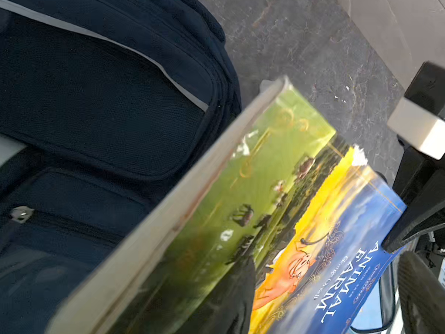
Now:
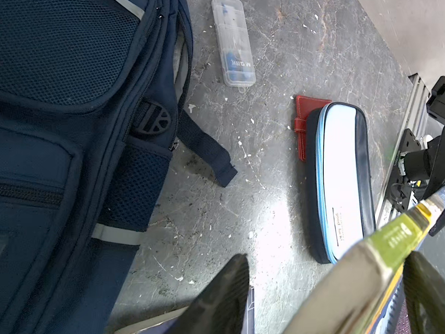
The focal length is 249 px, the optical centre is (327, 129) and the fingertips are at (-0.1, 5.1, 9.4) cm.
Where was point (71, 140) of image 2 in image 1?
[149, 200]
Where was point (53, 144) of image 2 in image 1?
[139, 204]
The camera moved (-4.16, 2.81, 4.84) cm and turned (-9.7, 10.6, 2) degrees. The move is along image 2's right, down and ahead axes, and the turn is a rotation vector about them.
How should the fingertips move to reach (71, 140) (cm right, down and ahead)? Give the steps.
Same point in image 1: (149, 200)
Lens distortion: small, but non-square pixels can throw off triangulation
Depth ≈ 19.3 cm
Right of the camera ≈ -20.0 cm
Down from the camera ≈ 0.8 cm
From the fingertips = (right, down, depth) - fingertips = (-20.0, 0.8, 19.3) - (-0.1, 5.1, 9.4) = (-19.9, -4.3, 9.9) cm
Between the fingers? no
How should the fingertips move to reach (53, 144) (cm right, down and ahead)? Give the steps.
Same point in image 1: (139, 204)
Lens distortion: small, but non-square pixels can throw off triangulation
Depth ≈ 18.3 cm
Right of the camera ≈ -20.3 cm
Down from the camera ≈ 1.0 cm
From the fingertips = (right, down, depth) - fingertips = (-20.3, 1.0, 18.3) - (-0.1, 5.1, 9.4) = (-20.2, -4.1, 8.9) cm
Between the fingers? no
